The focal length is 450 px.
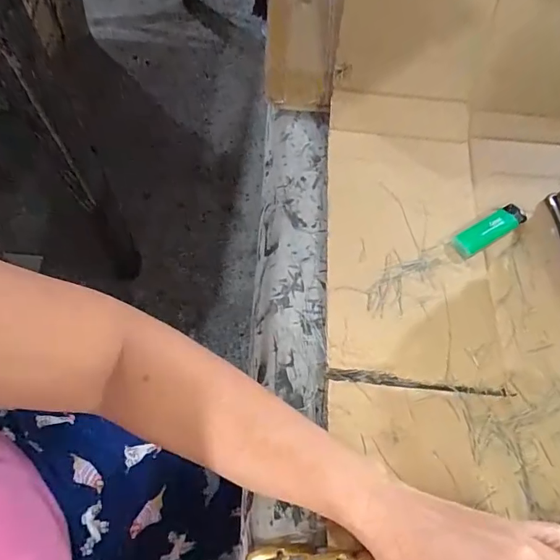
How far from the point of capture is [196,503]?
0.39 metres

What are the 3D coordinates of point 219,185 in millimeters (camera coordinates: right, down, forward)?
(-205, -320, 1505)

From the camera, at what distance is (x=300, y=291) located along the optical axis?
1.265 feet

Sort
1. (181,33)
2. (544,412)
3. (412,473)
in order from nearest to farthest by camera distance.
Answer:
(412,473)
(544,412)
(181,33)

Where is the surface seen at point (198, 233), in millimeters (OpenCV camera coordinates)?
(-252, -145, 1383)

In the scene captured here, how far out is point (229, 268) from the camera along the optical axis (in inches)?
52.96

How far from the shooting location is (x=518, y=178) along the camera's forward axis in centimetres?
46.2

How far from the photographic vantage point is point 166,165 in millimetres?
1541

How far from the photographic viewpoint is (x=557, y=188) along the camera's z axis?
0.45 meters

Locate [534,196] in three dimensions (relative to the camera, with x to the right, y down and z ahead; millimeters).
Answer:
(257, -84, 450)

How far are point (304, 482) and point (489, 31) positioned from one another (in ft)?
1.51

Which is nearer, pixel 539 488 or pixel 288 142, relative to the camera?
pixel 539 488

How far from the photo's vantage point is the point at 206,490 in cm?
39.4

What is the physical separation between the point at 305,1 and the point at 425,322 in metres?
0.37

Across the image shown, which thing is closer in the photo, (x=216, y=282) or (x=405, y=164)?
(x=405, y=164)

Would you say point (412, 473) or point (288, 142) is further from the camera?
point (288, 142)

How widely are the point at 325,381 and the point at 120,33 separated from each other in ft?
7.13

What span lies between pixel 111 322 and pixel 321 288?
17.8cm

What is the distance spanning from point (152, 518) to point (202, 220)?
1.10m

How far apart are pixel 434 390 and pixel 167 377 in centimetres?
20.4

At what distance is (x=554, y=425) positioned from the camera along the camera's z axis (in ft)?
1.15

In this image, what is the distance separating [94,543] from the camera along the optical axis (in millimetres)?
352

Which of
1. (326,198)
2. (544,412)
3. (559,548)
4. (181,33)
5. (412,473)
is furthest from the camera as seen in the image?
(181,33)
